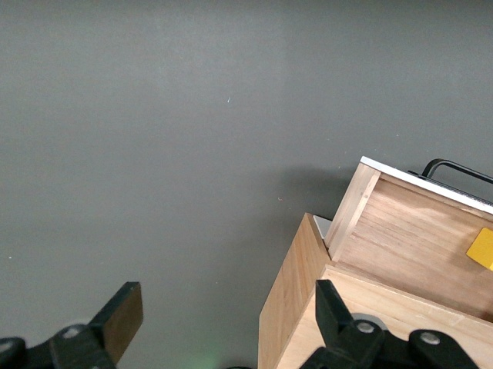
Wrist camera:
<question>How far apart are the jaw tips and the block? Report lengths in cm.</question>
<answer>42.7 cm</answer>
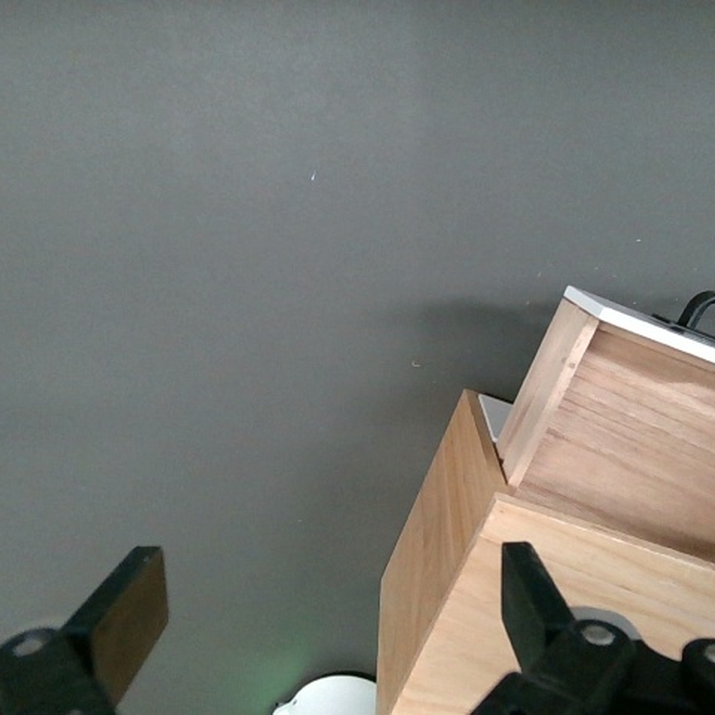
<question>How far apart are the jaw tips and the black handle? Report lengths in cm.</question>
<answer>35.2 cm</answer>
